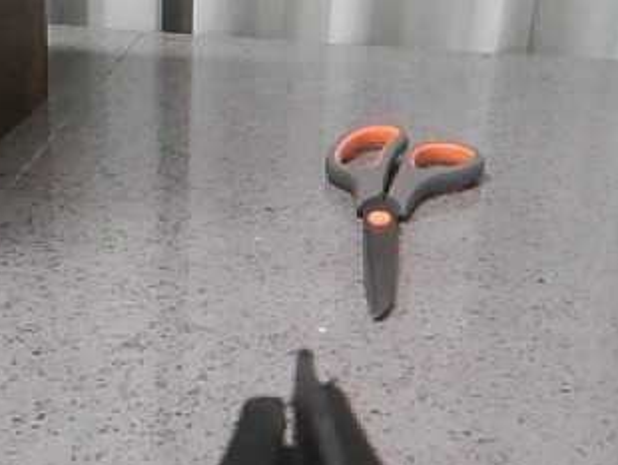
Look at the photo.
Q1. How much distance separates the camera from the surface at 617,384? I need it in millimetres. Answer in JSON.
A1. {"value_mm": 331}

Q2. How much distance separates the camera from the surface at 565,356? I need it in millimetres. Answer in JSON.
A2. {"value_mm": 346}

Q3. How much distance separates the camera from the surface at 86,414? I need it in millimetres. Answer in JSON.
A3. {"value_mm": 294}

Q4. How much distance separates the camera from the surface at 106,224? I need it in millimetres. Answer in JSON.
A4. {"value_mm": 422}

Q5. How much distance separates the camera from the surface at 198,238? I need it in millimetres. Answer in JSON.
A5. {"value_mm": 416}

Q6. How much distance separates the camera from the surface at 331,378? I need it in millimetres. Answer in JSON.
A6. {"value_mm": 321}

